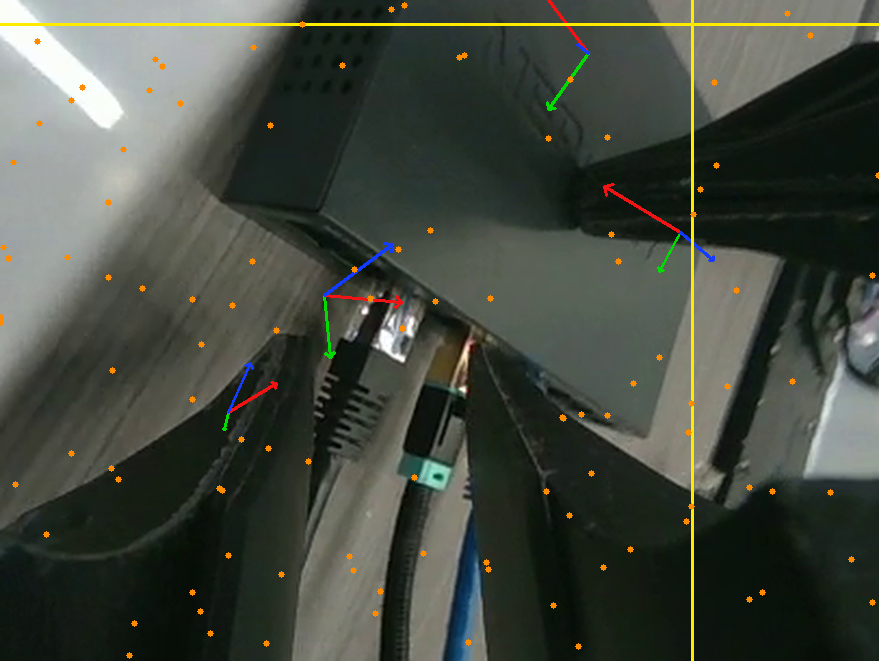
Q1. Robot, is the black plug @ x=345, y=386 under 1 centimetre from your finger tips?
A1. No

